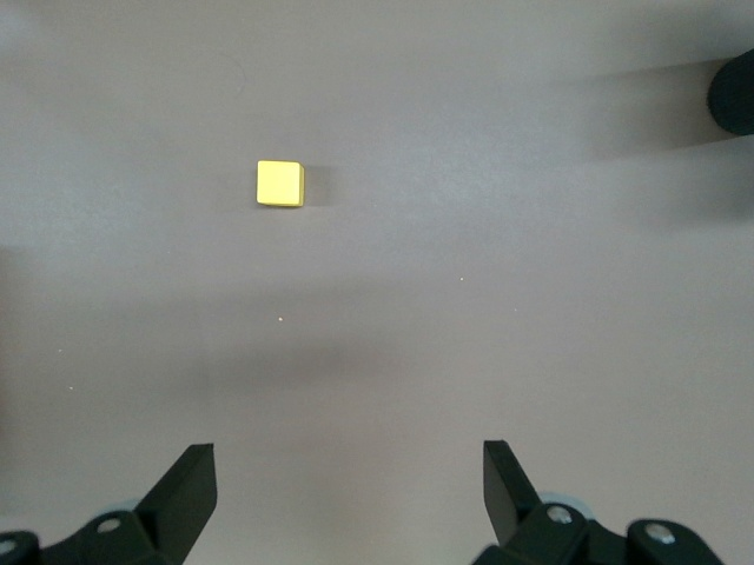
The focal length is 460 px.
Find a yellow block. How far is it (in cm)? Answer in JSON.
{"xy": [278, 177], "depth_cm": 53.9}
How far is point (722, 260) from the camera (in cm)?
58.6
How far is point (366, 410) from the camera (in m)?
0.62
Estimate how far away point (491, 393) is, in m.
0.62
